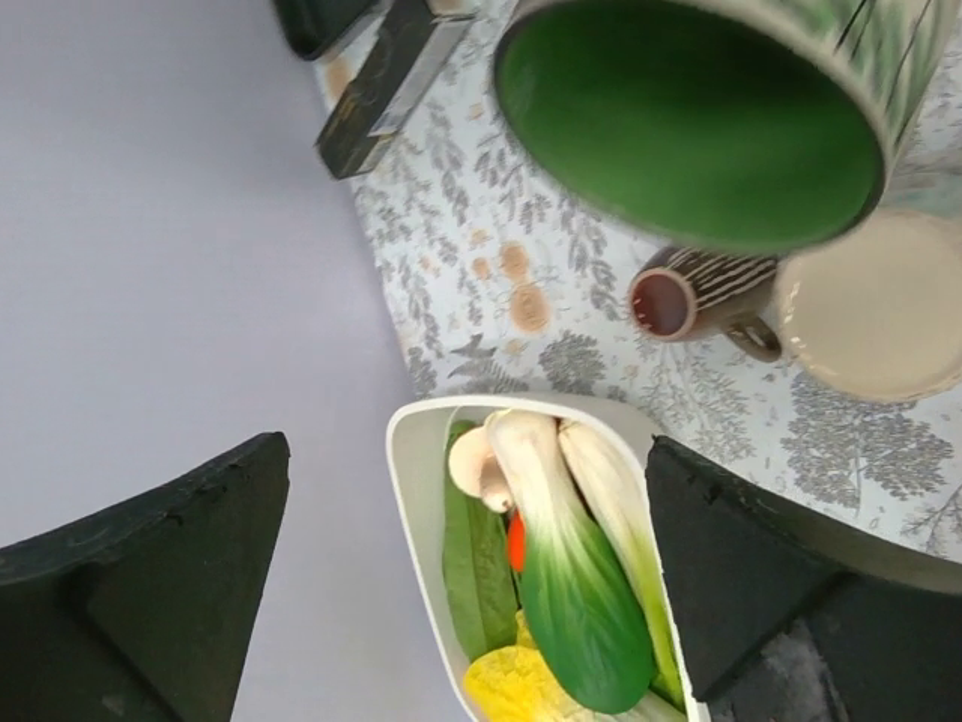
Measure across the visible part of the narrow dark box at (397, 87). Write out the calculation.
Actual size ≈ 5.2 cm
Opposite edges: (362, 64), (418, 101)
Size in the image = √((418 - 362)² + (101 - 64)²) = 67 px
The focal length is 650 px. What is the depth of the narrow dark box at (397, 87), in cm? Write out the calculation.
Distance = focal length × actual size / size in the image = 650 × 5.2 / 67 = 50.4 cm
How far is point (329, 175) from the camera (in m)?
0.584
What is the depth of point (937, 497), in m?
0.367
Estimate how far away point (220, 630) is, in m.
0.110
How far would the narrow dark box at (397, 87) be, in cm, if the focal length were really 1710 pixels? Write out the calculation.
Distance = focal length × actual size / size in the image = 1710 × 5.2 / 67 = 132.7 cm
